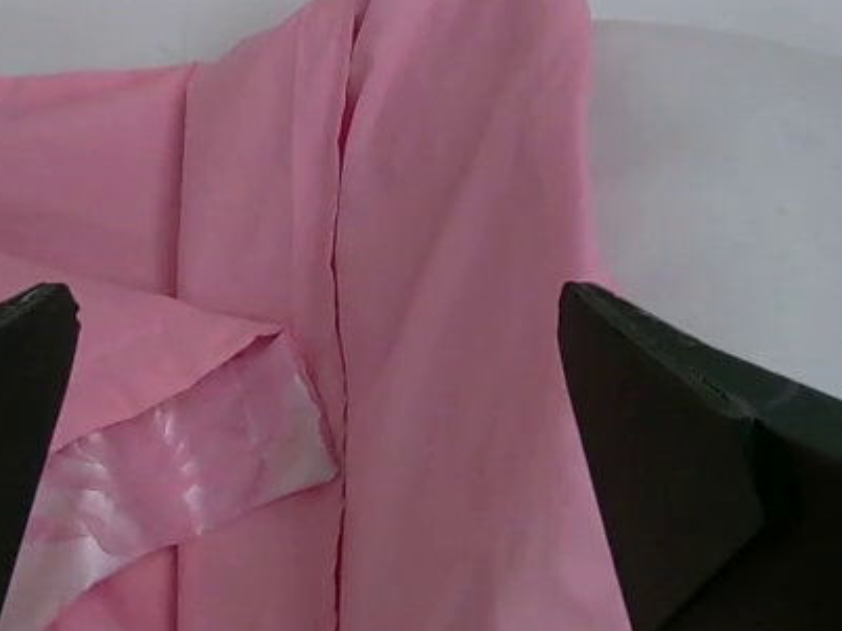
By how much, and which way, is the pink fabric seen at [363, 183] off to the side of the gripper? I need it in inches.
right: 0.6 in
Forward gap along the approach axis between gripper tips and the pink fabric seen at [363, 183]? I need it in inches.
5.6 in
